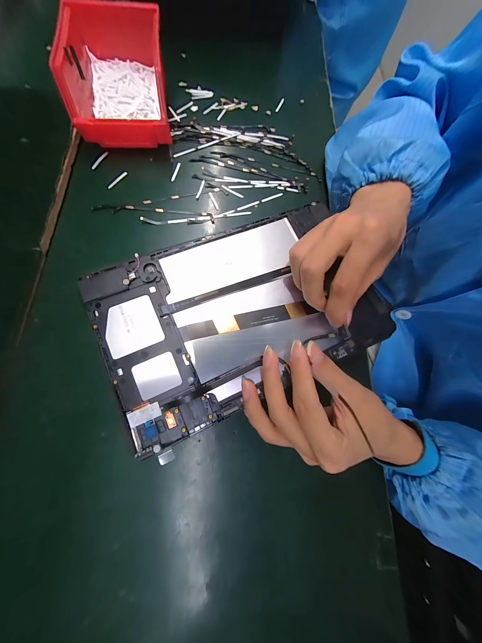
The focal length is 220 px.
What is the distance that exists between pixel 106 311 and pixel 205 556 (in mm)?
215

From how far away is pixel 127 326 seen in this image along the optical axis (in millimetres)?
174

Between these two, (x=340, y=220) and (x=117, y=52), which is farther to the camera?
(x=117, y=52)

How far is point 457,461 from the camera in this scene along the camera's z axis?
0.178 meters

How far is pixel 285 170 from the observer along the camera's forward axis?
0.984 ft

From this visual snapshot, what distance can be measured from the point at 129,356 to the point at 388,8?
929mm

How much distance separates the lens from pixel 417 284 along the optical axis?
0.927 feet

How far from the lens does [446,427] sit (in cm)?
22.1

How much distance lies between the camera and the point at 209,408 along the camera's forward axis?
6.59 inches

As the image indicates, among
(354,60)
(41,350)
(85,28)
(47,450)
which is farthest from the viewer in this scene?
(354,60)

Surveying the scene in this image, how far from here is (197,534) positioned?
0.597 feet

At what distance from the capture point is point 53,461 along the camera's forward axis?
18.5cm

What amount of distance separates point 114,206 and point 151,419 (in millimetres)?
245

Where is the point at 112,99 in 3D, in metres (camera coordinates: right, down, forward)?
(-0.160, -0.277, 0.272)

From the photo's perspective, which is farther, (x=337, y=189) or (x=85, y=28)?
(x=85, y=28)

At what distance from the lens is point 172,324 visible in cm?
17.8

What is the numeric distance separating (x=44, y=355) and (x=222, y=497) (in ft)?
0.697

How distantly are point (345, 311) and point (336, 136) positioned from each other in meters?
0.270

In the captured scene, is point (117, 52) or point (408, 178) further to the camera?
point (117, 52)

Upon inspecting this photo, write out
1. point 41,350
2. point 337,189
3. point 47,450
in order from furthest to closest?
point 337,189
point 41,350
point 47,450

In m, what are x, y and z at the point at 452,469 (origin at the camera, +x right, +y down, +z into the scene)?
(0.172, 0.120, 0.177)

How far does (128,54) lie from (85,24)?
4.5 centimetres

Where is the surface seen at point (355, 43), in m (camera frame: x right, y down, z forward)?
(0.281, -0.683, 0.536)
